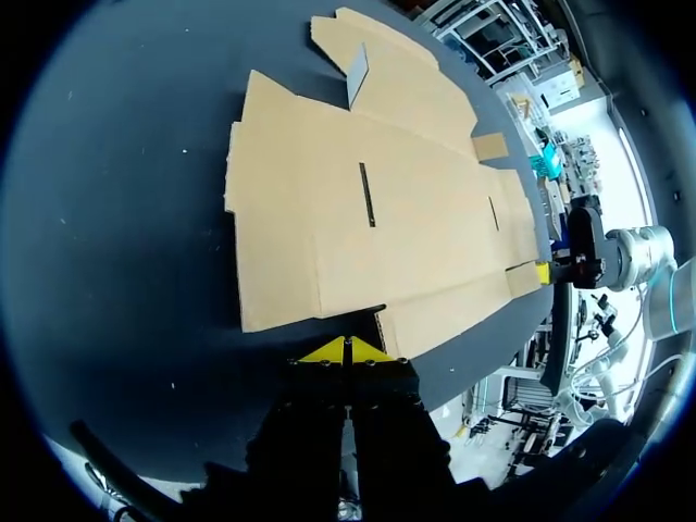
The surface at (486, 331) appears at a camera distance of 19.4 cm.
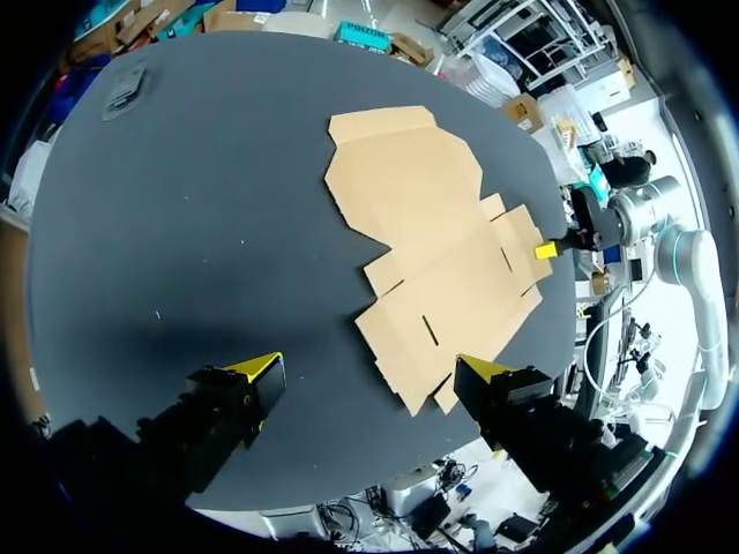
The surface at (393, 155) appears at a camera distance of 28.4 cm.
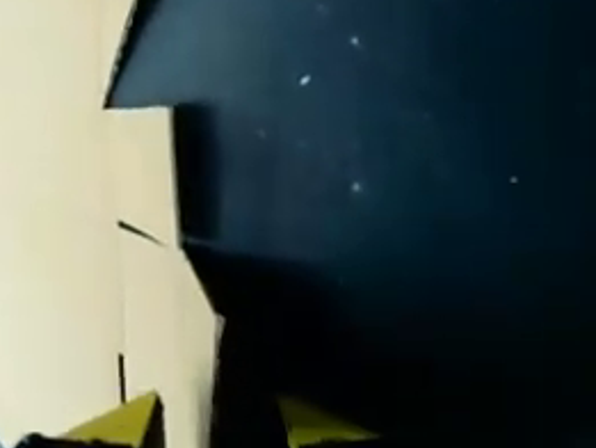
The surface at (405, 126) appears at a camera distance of 9.1 cm.
